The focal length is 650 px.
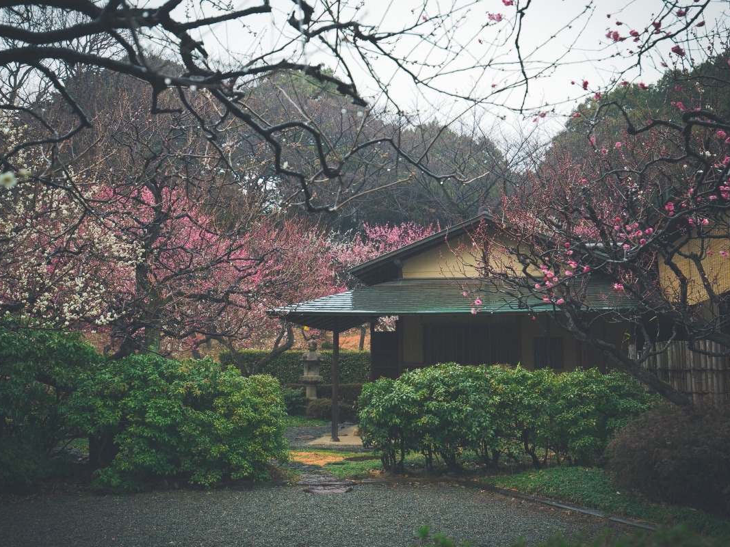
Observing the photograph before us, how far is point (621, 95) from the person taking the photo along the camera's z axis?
2658 cm

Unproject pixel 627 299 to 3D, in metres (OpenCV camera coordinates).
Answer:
(5.55, 0.54, 13.97)

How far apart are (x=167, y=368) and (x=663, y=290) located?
23.1 feet

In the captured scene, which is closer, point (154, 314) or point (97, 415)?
point (97, 415)

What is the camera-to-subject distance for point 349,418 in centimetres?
1931

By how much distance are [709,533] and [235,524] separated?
14.5 ft

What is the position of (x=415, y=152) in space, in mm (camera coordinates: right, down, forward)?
(2414, -5803, 31311)

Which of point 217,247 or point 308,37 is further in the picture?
point 217,247

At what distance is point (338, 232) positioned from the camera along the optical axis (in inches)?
1221

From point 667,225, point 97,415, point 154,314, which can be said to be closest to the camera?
point 667,225

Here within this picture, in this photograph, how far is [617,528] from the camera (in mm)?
6372

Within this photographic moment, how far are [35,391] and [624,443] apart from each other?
7366 millimetres

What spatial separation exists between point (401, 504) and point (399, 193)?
25.4 m

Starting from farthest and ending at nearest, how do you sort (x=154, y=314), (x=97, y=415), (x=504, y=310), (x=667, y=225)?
(x=504, y=310) > (x=154, y=314) > (x=97, y=415) > (x=667, y=225)

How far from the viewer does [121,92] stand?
1671 centimetres

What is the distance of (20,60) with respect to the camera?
3244mm

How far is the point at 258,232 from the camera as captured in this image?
1662 centimetres

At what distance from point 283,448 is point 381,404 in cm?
155

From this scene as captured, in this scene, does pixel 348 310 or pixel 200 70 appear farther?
pixel 348 310

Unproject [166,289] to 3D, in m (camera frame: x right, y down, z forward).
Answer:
(-3.70, 0.30, 12.08)

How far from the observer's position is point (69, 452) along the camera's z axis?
996 centimetres

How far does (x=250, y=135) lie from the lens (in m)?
30.1

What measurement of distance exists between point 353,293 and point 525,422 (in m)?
7.53
